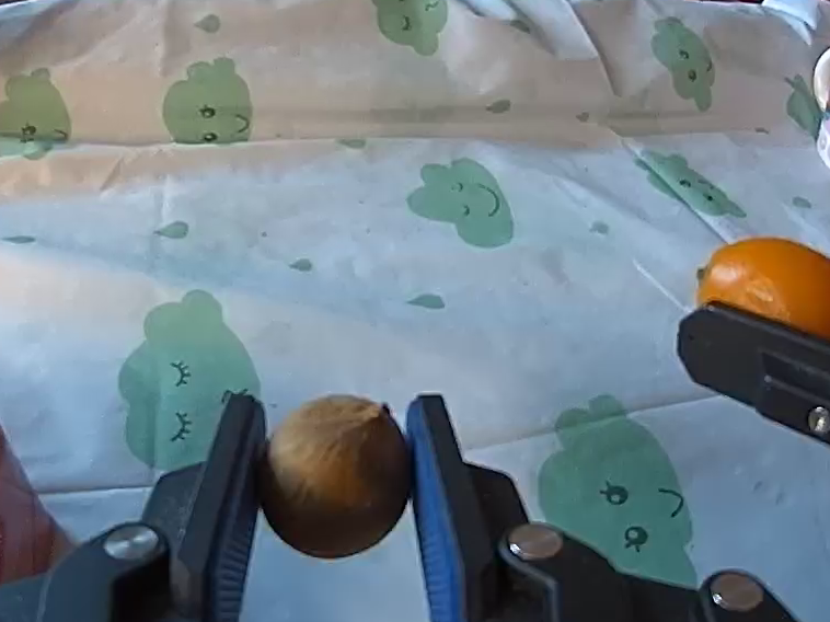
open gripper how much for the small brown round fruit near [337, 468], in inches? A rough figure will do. 1 inch.
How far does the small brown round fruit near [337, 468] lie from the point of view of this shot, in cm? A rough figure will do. 10 centimetres.
